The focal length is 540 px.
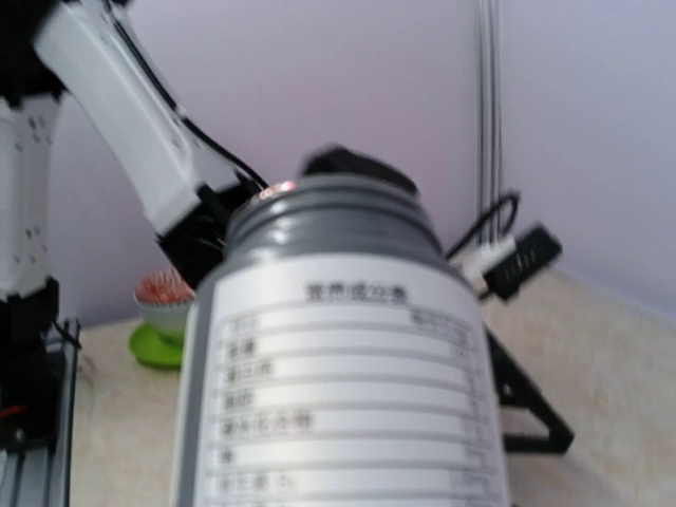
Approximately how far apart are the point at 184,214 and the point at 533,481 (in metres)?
0.341

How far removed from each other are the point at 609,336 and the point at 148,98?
1.889ft

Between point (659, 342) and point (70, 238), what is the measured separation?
79.9 centimetres

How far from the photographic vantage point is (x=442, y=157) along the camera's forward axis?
94.6 cm

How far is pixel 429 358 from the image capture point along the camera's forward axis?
0.223 feet

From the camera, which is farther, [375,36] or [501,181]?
[501,181]

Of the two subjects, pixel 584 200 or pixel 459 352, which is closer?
pixel 459 352

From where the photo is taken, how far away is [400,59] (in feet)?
2.827

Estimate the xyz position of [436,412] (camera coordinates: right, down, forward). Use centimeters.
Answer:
(1.3, 2.0, 6.4)

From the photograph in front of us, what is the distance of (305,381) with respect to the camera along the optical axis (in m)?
0.063

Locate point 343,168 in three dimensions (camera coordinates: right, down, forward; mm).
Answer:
(7, -51, 318)

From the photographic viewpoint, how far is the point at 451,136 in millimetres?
942

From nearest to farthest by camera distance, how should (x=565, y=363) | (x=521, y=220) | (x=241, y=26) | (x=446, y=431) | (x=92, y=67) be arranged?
(x=446, y=431), (x=92, y=67), (x=565, y=363), (x=241, y=26), (x=521, y=220)

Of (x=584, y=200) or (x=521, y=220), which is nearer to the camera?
(x=584, y=200)

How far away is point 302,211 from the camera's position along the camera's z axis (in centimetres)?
8.5

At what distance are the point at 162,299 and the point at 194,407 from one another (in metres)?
0.632

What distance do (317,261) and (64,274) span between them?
77.5 centimetres

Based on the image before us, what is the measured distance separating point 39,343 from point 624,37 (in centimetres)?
81.9

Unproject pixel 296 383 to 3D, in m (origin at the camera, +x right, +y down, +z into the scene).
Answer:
(-0.004, 0.016, 0.063)

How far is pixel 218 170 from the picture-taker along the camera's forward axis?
376mm

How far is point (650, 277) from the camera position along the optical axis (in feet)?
2.261

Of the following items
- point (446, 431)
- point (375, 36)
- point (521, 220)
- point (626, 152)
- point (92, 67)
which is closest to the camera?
point (446, 431)

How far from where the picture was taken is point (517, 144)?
2.977 ft
